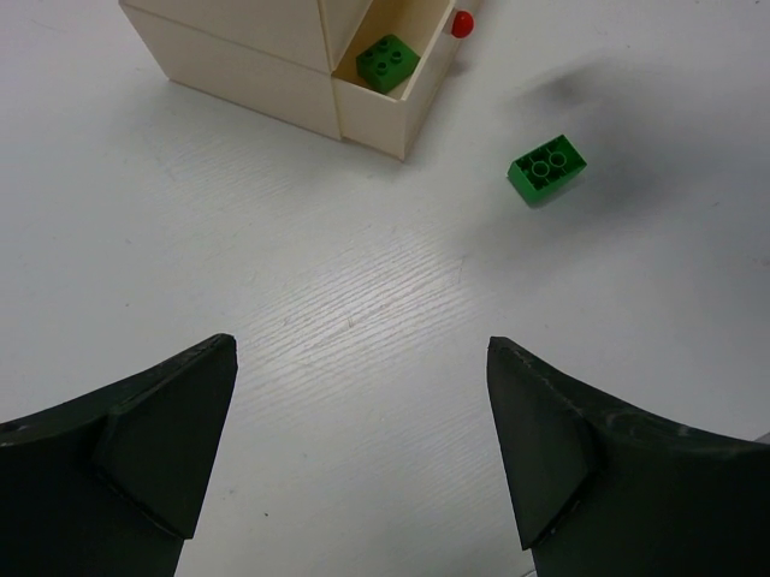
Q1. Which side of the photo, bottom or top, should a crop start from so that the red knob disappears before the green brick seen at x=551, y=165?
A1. top

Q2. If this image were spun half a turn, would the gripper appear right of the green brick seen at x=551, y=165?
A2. yes

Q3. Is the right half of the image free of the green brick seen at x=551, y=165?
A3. no

